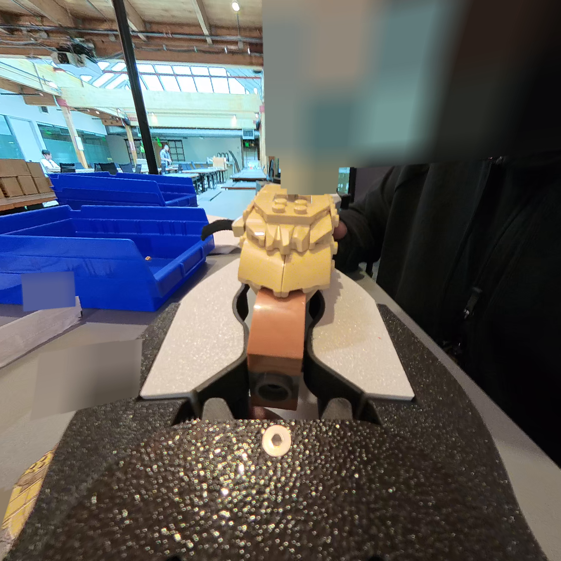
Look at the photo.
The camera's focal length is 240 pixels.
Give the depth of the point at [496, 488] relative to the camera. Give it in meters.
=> Approx. 0.046 m
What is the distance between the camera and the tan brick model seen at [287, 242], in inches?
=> Approx. 3.1 in
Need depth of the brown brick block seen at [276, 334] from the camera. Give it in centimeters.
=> Approx. 7.2 cm
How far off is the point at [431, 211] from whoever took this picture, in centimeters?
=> Approx. 27.7 cm
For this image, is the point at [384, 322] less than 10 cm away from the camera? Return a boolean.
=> True
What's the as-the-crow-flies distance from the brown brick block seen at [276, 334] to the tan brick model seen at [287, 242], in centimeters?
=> Approx. 3.0 cm
